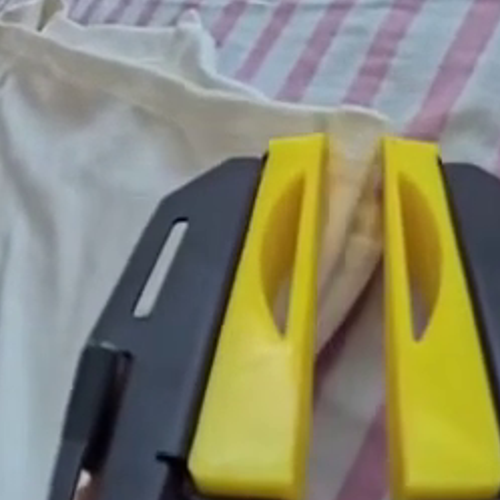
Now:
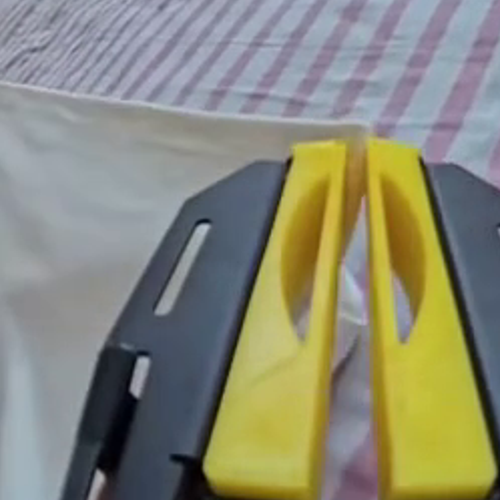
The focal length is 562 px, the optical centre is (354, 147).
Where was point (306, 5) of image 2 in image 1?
out of view
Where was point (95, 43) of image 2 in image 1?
out of view
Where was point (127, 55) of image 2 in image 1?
out of view
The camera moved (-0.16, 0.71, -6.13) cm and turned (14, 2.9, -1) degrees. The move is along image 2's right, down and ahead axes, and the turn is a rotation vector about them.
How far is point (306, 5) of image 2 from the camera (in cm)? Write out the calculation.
In image 1: out of view, so can't triangulate
Depth by eye ≈ 49.5 cm
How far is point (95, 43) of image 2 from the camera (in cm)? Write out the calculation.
In image 1: out of view, so can't triangulate
Depth by eye ≈ 68.3 cm
